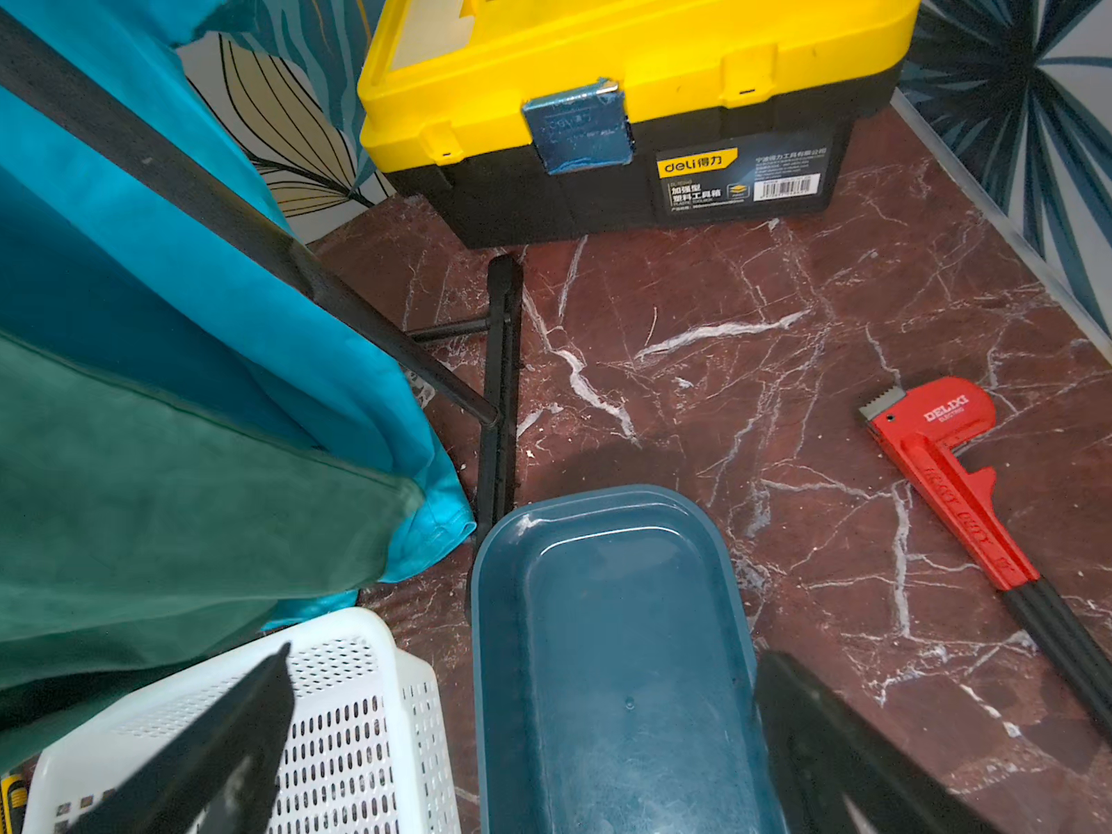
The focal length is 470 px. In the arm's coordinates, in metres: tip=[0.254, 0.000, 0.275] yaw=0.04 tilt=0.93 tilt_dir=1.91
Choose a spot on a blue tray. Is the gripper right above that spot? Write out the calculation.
Blue tray: at (609, 505)
Going straight down, the gripper lands at: (666, 643)
Gap right in the image ≈ -0.023 m
Gap up in the image ≈ 0.080 m
Image right, in the arm's axes = (cos(yaw), sin(yaw)) = (cos(0.04), sin(0.04)) = (0.999, 0.040)
Image up, in the arm's axes = (-sin(yaw), cos(yaw)) = (-0.040, 0.999)
Move = gap right × image right + gap up × image up = -0.023 × (0.999, 0.040) + 0.080 × (-0.040, 0.999) = (-0.026, 0.079) m
Target = tip + move = (0.254, 0.000) + (-0.026, 0.079) = (0.228, 0.079) m
Distance to move = √((-0.026)² + 0.079²) = 0.083 m
Lined up (within 0.02 m)? 0.083 ≥ 0.02, so no
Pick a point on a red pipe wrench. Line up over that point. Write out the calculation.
Red pipe wrench: at (941, 462)
Going straight down, the gripper lands at: (666, 643)
Gap right in the image ≈ 0.172 m
Gap up in the image ≈ 0.095 m
Image right, in the arm's axes = (cos(yaw), sin(yaw)) = (cos(0.04), sin(0.04)) = (0.999, 0.040)
Image up, in the arm's axes = (-sin(yaw), cos(yaw)) = (-0.040, 0.999)
Move = gap right × image right + gap up × image up = 0.172 × (0.999, 0.040) + 0.095 × (-0.040, 0.999) = (0.168, 0.102) m
Target = tip + move = (0.254, 0.000) + (0.168, 0.102) = (0.422, 0.102) m
Distance to move = √(0.168² + 0.102²) = 0.197 m
Already lined up (within 0.02 m)? 0.197 ≥ 0.02, so no
